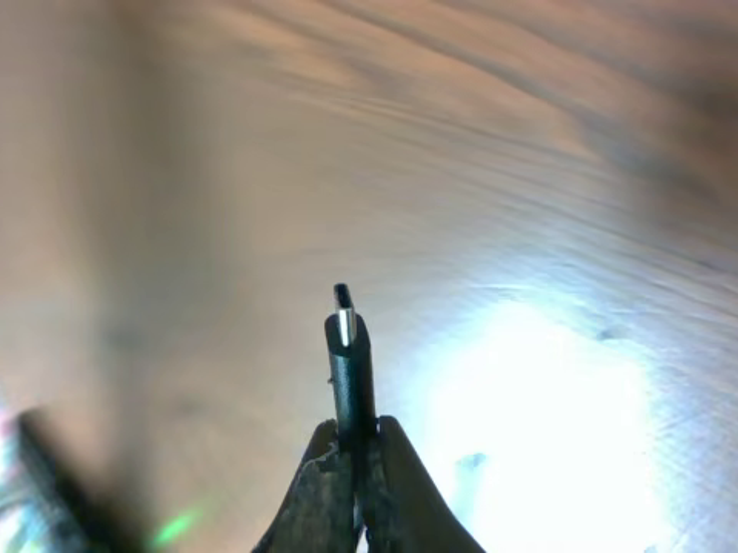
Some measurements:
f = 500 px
Does the camera see pixel <526, 134> from a shorter distance than pixel <731, 122>? Answer yes or no. -> no
Depth of pixel <168, 266> from the viewer (cm)? Just the number. -> 29.0
How far from the camera would you say pixel <598, 337> is (cm)? Just the number. -> 15.6
which one is more distant pixel <349, 409> or pixel <168, 29> -> pixel <168, 29>
What's the camera's distance to pixel <286, 205> (cm)? Just the number. -> 22.5
How far would I have to move to get from pixel <349, 409> to pixel <168, 266> in a straight line (cm)? Just the number. -> 23.7
